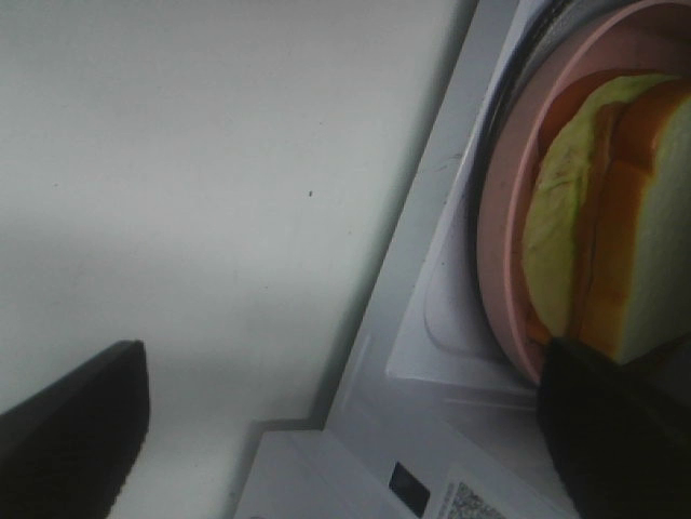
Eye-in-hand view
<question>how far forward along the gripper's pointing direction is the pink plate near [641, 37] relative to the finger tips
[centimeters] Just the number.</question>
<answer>18.9</answer>
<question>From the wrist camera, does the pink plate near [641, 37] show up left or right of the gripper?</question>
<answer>right</answer>
